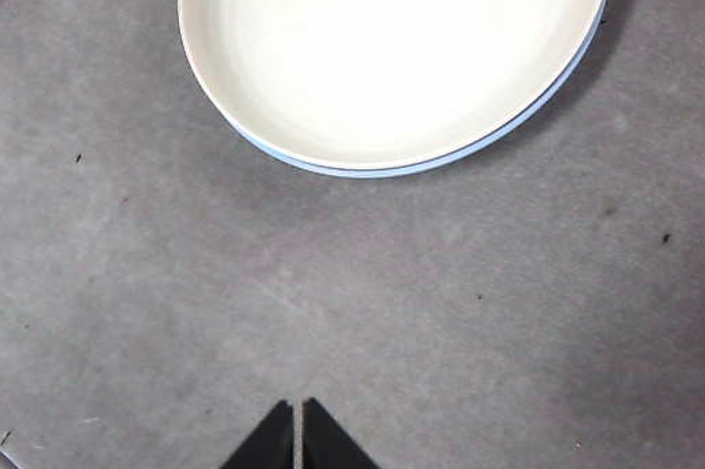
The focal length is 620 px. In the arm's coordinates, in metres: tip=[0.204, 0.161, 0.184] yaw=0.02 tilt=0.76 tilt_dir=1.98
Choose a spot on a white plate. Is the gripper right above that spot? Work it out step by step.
White plate: at (393, 47)
Going straight down, the gripper lands at: (416, 452)
Error right in the image ≈ 0.000 m
Error up in the image ≈ 0.193 m
Image right, in the arm's axes = (cos(yaw), sin(yaw)) = (cos(0.02), sin(0.02)) = (1.000, 0.020)
Image up, in the arm's axes = (-sin(yaw), cos(yaw)) = (-0.020, 1.000)
Move = error right × image right + error up × image up = 0.000 × (1.000, 0.020) + 0.193 × (-0.020, 1.000) = (-0.004, 0.193) m
New position = tip + move = (0.204, 0.161) + (-0.004, 0.193) = (0.200, 0.354) m
Length of the move = √((-0.004)² + 0.193²) = 0.193 m
Lined up (within 0.02 m)? 0.193 ≥ 0.02, so no
